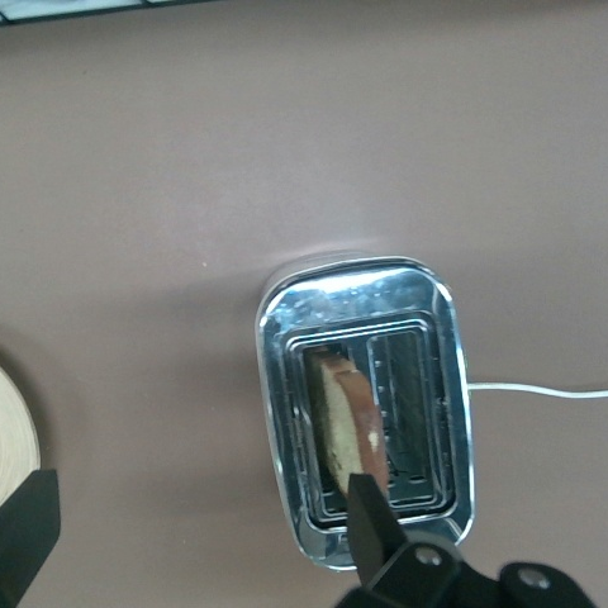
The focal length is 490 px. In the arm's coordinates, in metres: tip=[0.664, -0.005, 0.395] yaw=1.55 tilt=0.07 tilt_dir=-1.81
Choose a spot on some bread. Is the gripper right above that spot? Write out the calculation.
Bread: pixel (346, 414)
Where the gripper would land: (253, 323)
Gap right in the image ~ 0.073 m
Gap up in the image ~ -0.034 m
Image right, in the arm's axes = (cos(yaw), sin(yaw)) = (cos(1.55), sin(1.55)) = (0.021, 1.000)
Image up, in the arm's axes = (-sin(yaw), cos(yaw)) = (-1.000, 0.021)
Move = gap right * image right + gap up * image up = 0.073 * (0.021, 1.000) + (-0.034) * (-1.000, 0.021) = (0.036, 0.072) m
Target = tip + move = (0.664, -0.005) + (0.036, 0.072) = (0.700, 0.067) m
Length of the move = sqrt(0.036**2 + 0.072**2) = 0.080 m
Lined up (within 0.02 m)? 0.080 >= 0.02, so no
